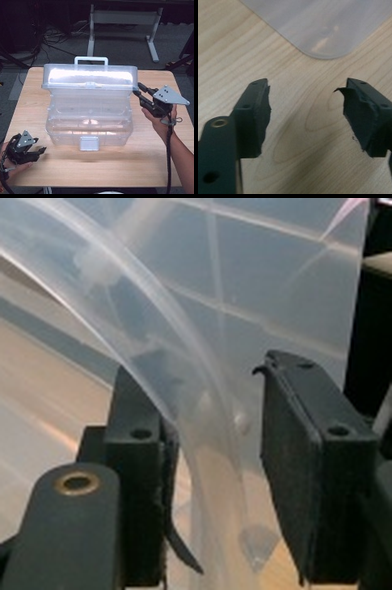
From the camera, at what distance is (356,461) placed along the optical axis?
7.7cm

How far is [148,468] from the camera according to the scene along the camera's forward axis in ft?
0.26

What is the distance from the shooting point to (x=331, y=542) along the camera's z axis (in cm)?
8.1

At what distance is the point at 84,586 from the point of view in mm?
55

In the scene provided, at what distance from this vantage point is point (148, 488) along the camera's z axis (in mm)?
79

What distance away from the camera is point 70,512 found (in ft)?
0.21

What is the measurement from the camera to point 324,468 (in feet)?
0.25

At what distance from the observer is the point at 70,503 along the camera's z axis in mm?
67

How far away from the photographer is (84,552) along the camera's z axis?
5.9cm
